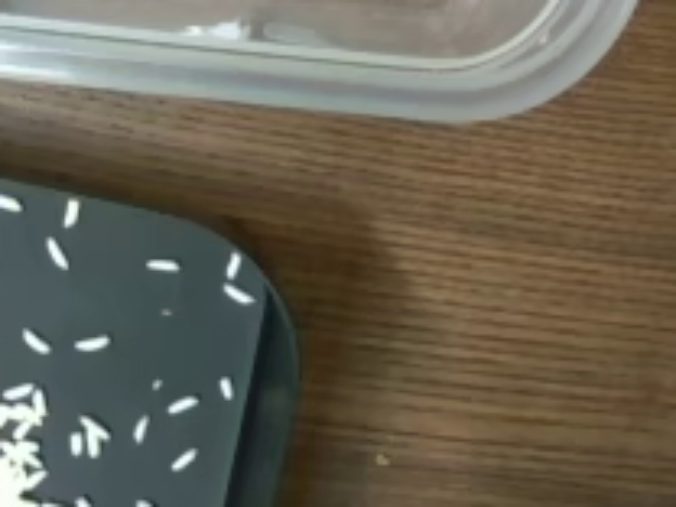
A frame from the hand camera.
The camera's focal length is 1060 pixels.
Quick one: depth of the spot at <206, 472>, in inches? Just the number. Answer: 8.9
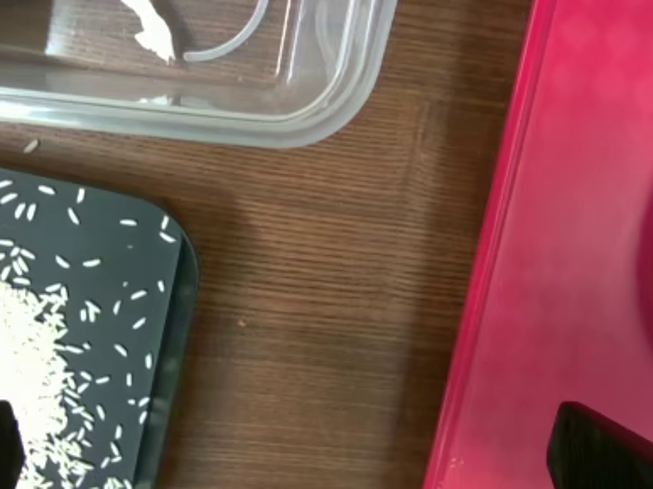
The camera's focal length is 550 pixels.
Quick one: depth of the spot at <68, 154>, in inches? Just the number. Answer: 7.8
